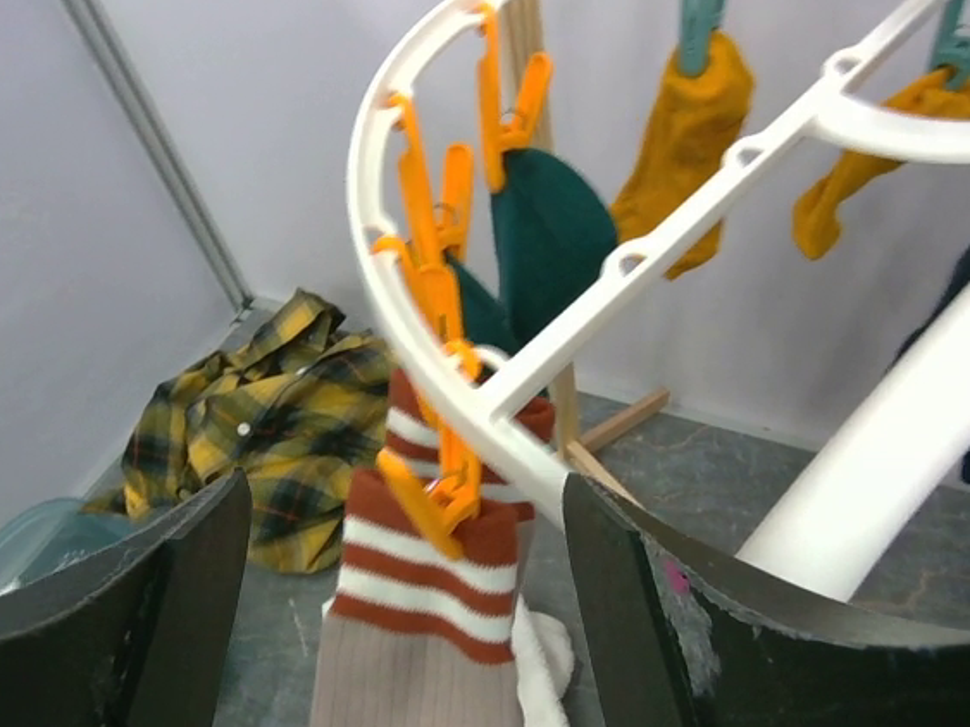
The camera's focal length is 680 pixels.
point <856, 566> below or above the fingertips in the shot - Below
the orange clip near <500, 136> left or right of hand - Right
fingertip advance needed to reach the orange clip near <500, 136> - 0.16 m
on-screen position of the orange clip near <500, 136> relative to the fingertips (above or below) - Above
